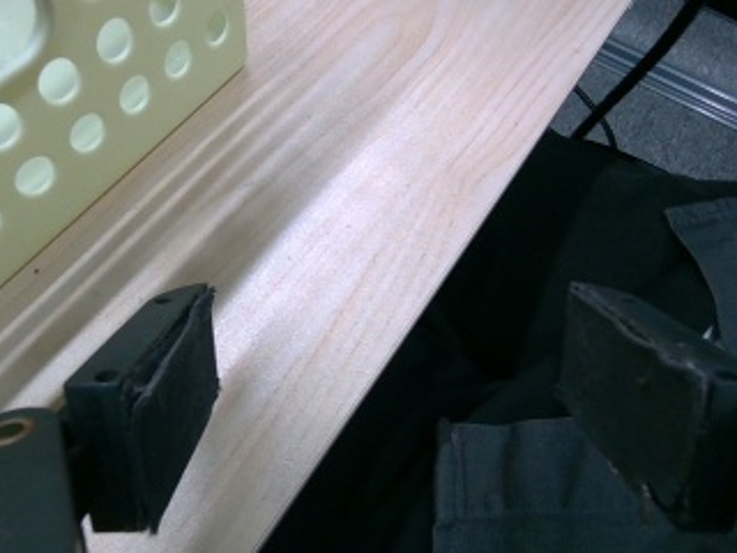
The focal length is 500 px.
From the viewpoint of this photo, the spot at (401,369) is 23.4 cm away.
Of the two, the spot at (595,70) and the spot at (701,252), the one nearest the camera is the spot at (701,252).
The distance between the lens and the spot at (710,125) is 110.7 cm.
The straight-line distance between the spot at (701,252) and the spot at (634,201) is 4.1 cm.
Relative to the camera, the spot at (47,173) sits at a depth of 10.6 cm.
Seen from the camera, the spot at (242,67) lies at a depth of 15.3 cm.
